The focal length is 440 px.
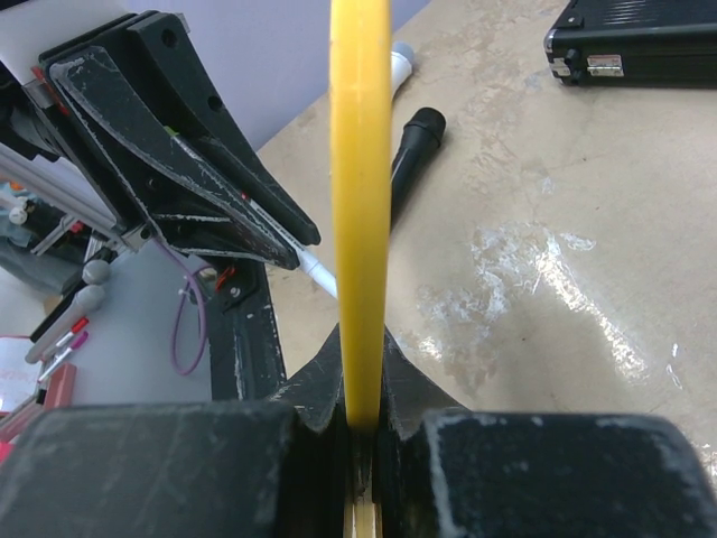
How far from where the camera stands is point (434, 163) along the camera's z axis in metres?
0.533

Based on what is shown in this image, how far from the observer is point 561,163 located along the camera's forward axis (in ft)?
1.406

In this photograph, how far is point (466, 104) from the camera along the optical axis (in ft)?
1.808

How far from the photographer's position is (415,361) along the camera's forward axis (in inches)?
16.27

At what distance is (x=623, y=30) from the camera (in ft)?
1.269

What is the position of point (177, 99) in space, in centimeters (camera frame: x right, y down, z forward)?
(-8.7, -8.1, 19.9)

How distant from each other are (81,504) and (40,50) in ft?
0.694

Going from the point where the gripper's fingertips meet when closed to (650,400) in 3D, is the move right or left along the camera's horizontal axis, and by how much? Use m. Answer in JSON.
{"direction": "right", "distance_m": 0.193}

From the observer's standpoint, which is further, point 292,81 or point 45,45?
point 292,81

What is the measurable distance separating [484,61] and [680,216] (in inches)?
13.58

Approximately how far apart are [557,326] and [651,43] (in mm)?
258

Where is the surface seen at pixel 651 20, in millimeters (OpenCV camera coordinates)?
(245, -220, 375)

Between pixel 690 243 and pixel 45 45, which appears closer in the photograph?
pixel 45 45

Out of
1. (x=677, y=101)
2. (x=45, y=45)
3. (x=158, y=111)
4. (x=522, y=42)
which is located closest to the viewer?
(x=45, y=45)

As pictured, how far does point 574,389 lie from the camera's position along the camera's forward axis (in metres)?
0.325

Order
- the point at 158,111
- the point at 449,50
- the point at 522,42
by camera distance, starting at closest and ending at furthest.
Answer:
1. the point at 158,111
2. the point at 522,42
3. the point at 449,50

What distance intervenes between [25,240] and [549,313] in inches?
79.85

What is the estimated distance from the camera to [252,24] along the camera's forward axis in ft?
2.346

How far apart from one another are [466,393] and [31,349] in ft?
3.116

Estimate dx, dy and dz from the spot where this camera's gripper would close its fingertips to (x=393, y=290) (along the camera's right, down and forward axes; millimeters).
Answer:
(29, -2, 321)

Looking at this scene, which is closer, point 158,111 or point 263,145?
point 158,111

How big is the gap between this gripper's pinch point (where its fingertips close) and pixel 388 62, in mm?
104

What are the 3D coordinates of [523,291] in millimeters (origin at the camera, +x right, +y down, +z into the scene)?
(137, 14, 386)

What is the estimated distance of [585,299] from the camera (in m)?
0.352

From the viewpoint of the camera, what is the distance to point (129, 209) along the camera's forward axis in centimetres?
22.2

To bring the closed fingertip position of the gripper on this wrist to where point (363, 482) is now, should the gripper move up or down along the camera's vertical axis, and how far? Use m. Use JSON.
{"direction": "down", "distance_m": 0.030}

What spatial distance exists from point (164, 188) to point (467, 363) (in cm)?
27.7
